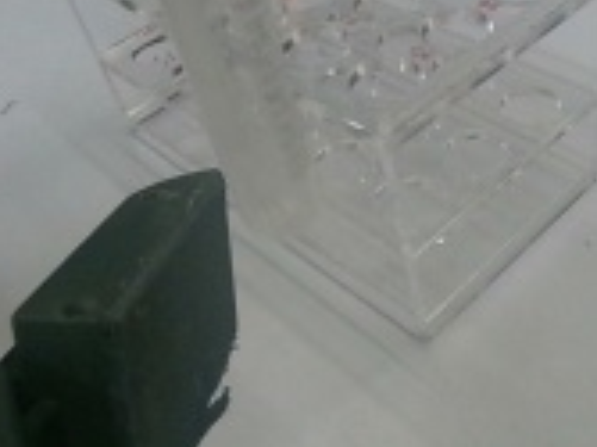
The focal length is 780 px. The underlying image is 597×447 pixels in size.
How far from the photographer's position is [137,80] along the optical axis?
0.916 ft

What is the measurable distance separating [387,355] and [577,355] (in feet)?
0.164

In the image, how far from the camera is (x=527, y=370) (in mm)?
193

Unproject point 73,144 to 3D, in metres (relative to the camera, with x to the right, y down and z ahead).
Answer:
(-0.081, -0.029, 0.304)

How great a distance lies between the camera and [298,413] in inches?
7.97

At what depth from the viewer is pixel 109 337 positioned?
0.241 ft

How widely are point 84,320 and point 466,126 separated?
0.528 ft

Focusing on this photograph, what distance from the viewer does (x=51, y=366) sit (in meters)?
0.075

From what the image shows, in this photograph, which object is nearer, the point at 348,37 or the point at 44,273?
the point at 348,37

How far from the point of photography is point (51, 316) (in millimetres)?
75

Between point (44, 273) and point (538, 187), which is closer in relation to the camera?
point (538, 187)

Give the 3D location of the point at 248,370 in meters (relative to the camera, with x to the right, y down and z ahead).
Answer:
(-0.013, 0.040, 0.215)

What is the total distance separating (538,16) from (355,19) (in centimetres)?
4.6

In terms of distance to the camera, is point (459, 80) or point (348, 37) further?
point (348, 37)

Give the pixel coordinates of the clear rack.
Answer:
(384,105)

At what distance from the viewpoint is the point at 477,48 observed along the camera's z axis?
17.2 centimetres

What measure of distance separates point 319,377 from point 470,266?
0.171 feet

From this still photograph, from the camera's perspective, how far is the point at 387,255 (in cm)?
22.9
